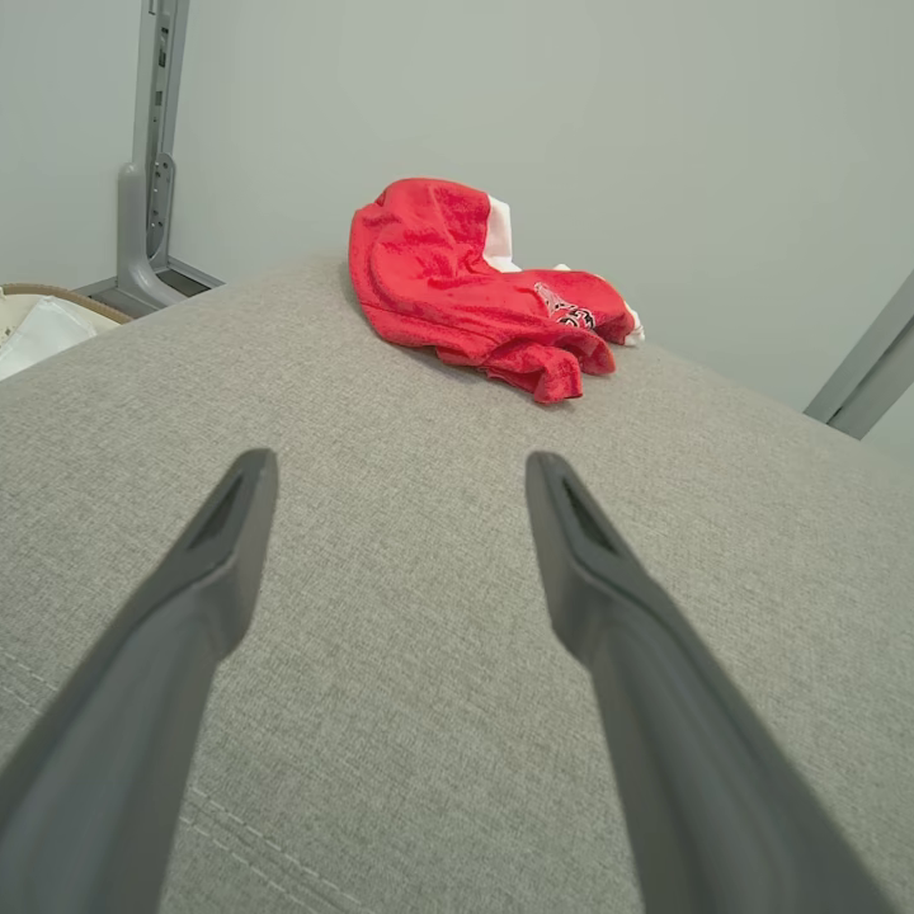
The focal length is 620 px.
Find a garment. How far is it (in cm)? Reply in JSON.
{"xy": [477, 300], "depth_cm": 36.1}
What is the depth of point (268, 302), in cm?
39.3
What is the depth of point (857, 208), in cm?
64.6
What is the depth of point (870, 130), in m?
0.61
